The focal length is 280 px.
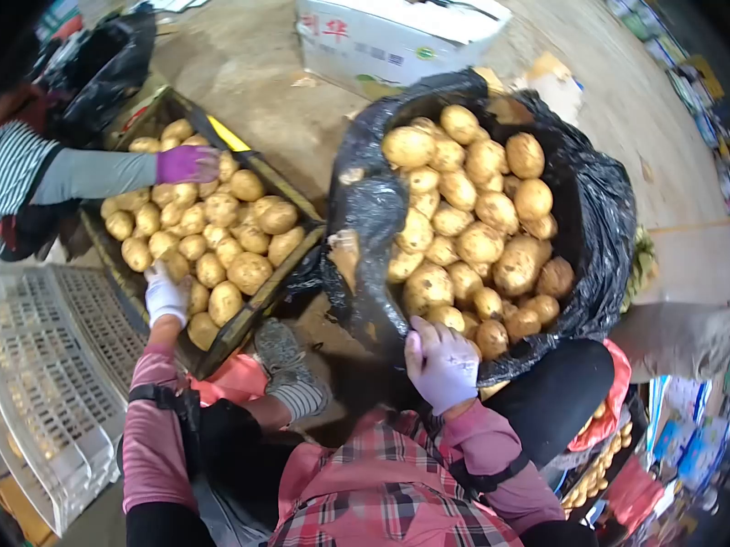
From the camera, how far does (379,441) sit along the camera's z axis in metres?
0.405

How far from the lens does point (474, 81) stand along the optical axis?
356mm

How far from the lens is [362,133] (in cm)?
36.2

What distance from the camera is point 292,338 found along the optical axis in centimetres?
64.5

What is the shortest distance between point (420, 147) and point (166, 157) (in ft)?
1.596

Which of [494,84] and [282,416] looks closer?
[494,84]

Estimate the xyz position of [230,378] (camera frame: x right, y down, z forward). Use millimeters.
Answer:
(-350, 266, 627)

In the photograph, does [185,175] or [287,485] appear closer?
[287,485]

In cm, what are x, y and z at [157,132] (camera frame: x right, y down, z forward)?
(-53.6, -38.4, 51.4)

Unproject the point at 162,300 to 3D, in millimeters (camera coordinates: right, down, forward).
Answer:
(-354, 40, 396)

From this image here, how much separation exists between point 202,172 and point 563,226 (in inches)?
28.74

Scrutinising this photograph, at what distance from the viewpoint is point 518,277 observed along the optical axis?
1.624ft

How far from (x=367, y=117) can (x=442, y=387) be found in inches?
15.07

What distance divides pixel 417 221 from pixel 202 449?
51.0 cm

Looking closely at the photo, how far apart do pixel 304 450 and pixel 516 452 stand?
1.116ft

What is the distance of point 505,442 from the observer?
0.292 metres

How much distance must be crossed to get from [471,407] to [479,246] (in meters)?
0.297

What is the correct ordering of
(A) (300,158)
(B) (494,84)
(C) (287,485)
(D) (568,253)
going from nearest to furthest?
(C) (287,485), (B) (494,84), (D) (568,253), (A) (300,158)

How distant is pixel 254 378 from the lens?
0.638m

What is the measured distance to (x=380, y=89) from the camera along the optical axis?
2.011 ft

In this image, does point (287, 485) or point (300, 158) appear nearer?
point (287, 485)

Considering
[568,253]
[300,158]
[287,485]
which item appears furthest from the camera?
[300,158]

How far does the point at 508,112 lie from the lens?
1.332 feet
